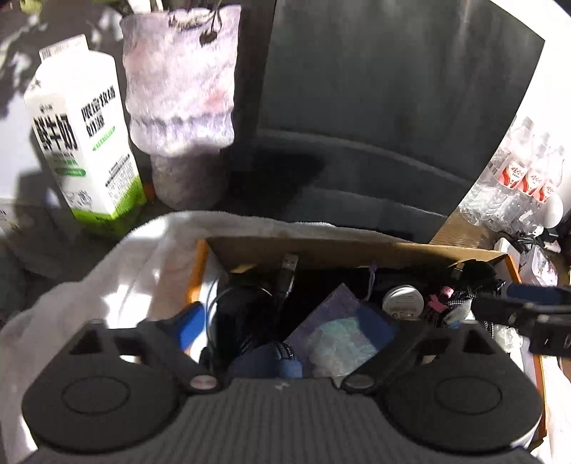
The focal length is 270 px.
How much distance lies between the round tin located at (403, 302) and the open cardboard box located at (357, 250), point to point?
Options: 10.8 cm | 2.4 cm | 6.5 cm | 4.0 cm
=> 6.5 cm
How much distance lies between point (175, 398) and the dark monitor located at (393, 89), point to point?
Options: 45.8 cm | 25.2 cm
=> 25.2 cm
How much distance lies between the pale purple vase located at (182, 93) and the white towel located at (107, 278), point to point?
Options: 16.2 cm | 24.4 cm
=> 16.2 cm
